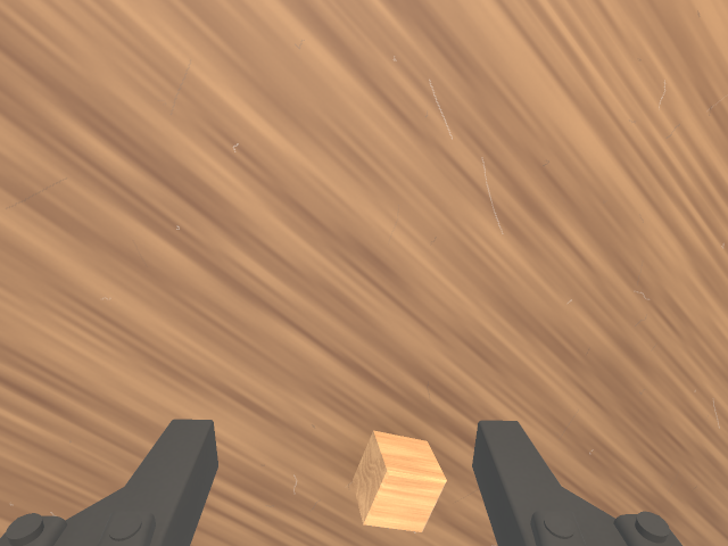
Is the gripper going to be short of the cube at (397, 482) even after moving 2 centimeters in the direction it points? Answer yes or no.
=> Yes.
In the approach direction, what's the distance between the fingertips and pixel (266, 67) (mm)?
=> 71
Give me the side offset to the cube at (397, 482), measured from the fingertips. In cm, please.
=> 1.7 to the right
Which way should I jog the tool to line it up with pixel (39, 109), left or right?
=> left
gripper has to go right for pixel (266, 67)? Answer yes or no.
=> No.
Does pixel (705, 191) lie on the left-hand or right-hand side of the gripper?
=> right
